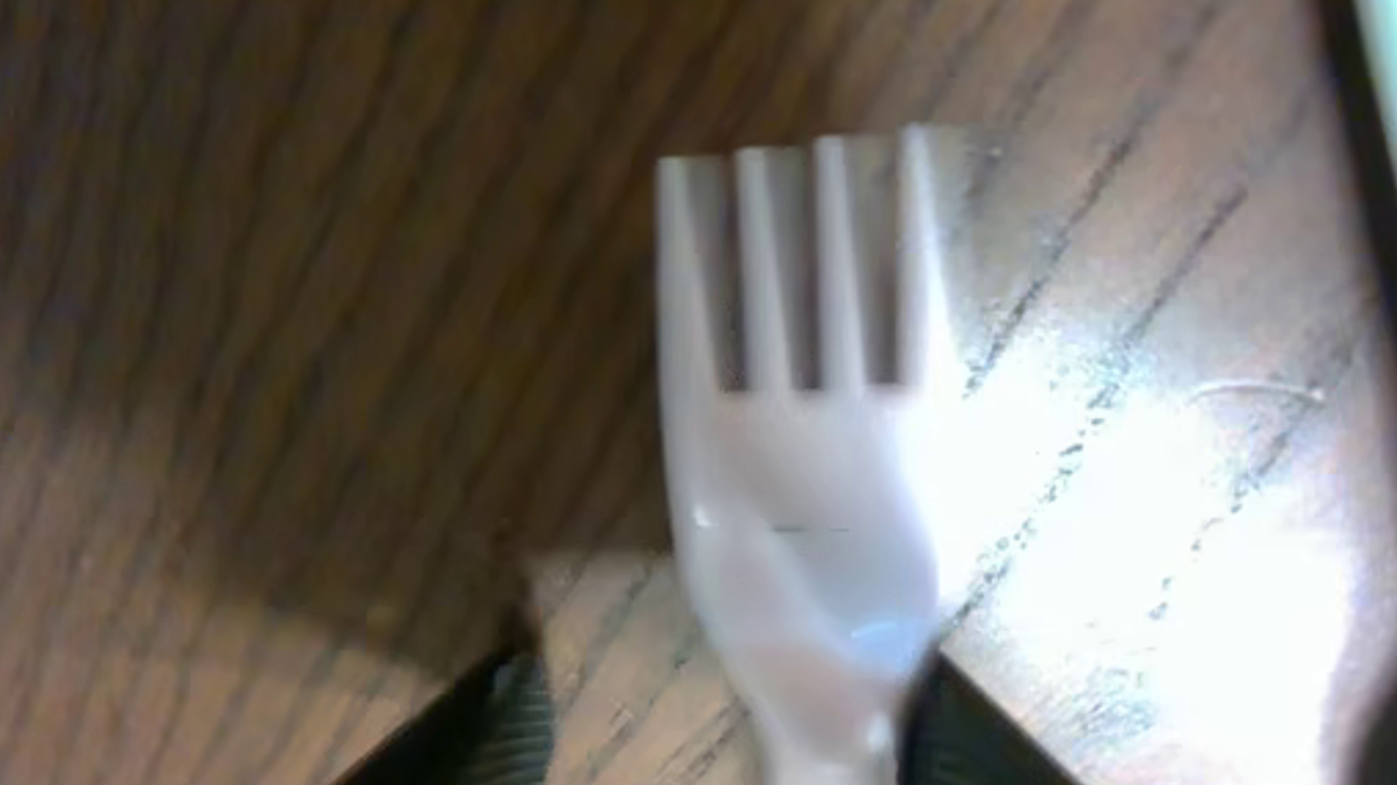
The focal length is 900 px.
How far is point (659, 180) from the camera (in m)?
0.07
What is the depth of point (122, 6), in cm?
6.5
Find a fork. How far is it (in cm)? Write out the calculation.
Location: (825, 497)
Edge pixels: (672, 533), (973, 502)
Span in the image = sqrt((973 - 672)^2 + (533 - 502)^2) = 303 px
Actual span ≈ 2.8 cm
Distance = focal length * actual span / span in the image = 900 * 2.8 / 303 = 8.3 cm
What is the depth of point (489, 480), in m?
0.08
